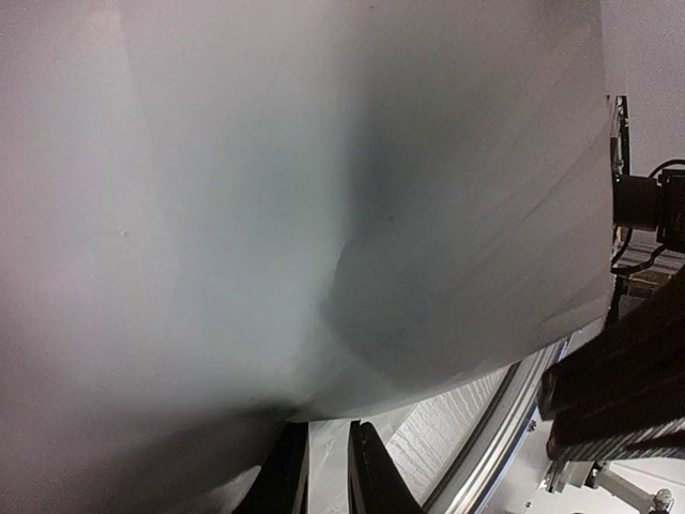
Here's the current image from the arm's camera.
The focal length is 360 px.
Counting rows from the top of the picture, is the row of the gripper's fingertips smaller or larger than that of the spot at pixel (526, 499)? Smaller.
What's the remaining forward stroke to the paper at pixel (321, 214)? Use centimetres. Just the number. 2.6
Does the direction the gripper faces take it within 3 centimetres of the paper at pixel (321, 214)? No.
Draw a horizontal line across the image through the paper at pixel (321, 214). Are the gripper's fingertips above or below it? Below.
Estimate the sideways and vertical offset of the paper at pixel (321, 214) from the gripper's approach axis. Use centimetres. 0.3 to the left, 5.5 up
